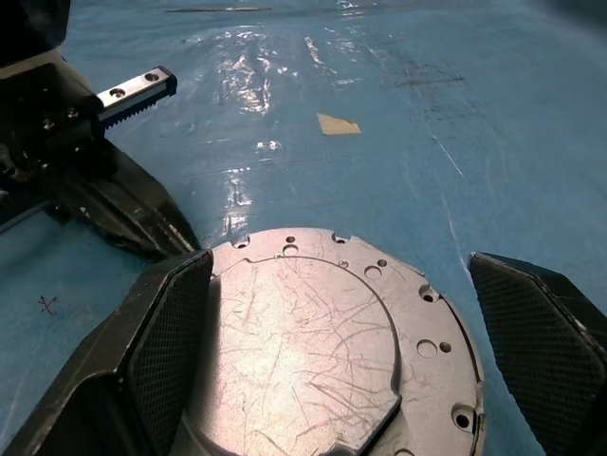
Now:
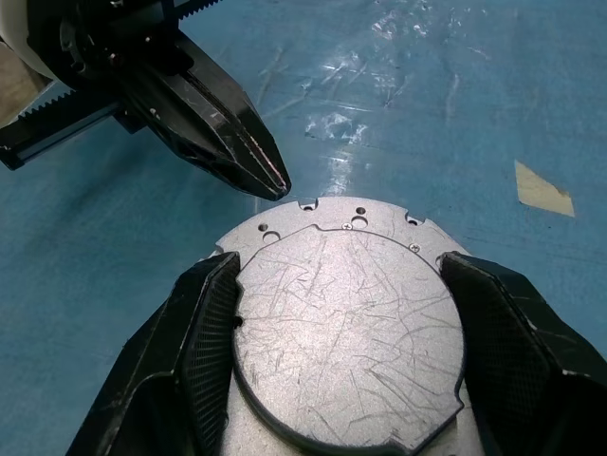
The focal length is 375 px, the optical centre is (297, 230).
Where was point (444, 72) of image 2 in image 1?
[258, 77]
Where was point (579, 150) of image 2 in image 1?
[358, 97]
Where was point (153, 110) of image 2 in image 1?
moved
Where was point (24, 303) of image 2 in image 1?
out of view
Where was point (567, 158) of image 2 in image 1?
[351, 103]
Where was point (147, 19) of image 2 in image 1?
moved
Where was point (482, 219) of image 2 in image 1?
[301, 150]
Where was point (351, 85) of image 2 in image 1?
[191, 100]
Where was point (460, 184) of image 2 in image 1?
[282, 135]
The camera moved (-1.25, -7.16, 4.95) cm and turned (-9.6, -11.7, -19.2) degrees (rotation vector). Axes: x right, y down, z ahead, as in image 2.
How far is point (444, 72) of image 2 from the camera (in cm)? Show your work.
Match in image 1: (258, 77)
Lens distortion: small
Without the rotation = (258, 77) rotated by (9.6, 11.7, 19.2) degrees = (403, 4)
Disparity in y = 4 − 72 = -68 px
Pixels from centre = 4 − 230 = -226 px
Depth = (focal length × move down − pixels from centre × move ahead) ÷ disparity = (375 × (-7.16) − (-226) × 4.95) ÷ (-68) = (-2685 − (-1118.7)) ÷ (-68) = -1566.3 ÷ (-68) = 23.0 cm
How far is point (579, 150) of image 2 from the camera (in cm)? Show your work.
Match in image 1: (358, 97)
Lens distortion: too large to triangulate
Depth by eye ≈ 19.4 cm
